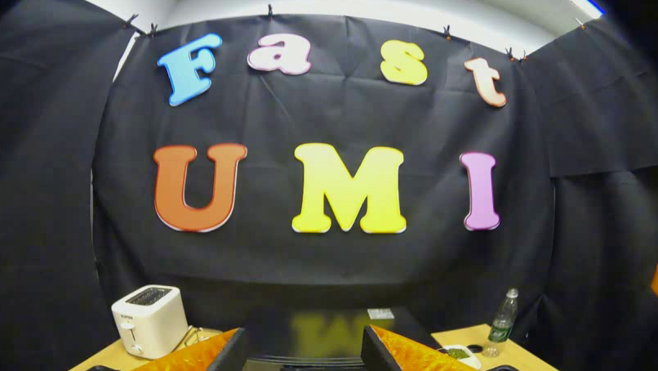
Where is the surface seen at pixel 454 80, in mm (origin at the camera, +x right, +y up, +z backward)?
(502, 493, -886)

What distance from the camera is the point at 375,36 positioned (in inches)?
34.67

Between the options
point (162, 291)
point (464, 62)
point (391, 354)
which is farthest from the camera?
point (464, 62)

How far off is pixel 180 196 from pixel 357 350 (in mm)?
643

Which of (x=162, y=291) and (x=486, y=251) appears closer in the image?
(x=162, y=291)

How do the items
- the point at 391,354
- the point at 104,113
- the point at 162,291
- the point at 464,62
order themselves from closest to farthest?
1. the point at 391,354
2. the point at 162,291
3. the point at 104,113
4. the point at 464,62

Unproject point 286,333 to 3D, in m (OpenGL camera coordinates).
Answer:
(-0.063, -0.259, -0.339)

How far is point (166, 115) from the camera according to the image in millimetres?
715

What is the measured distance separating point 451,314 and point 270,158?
2.630 feet

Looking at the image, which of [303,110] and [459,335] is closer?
[459,335]

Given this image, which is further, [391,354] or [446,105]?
[446,105]

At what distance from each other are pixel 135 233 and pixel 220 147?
1.297 ft

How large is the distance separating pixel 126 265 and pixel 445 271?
3.305 ft

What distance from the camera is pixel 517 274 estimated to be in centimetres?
69.0

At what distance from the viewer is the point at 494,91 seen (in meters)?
0.891

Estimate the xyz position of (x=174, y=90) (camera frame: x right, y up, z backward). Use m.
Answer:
(-0.521, 0.397, -0.737)

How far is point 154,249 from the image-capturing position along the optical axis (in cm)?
61.3

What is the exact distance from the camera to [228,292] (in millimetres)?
612

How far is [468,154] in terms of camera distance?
0.791 metres

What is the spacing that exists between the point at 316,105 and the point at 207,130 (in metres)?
0.350

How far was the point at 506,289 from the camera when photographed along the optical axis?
0.699 m

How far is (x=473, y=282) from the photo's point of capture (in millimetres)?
708

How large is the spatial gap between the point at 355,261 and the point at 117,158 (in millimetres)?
814
